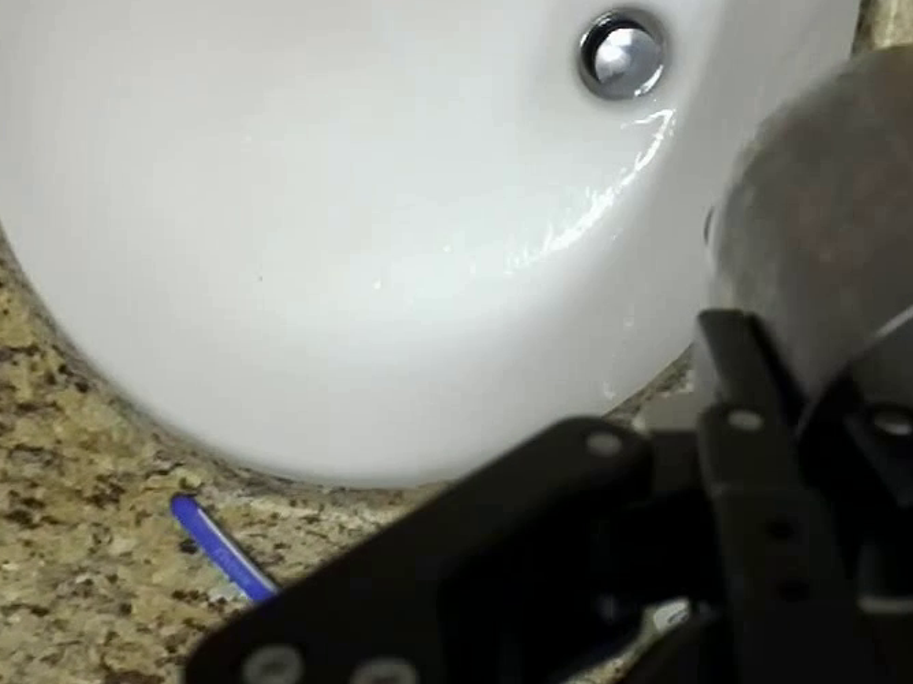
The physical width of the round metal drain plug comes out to 5 cm.
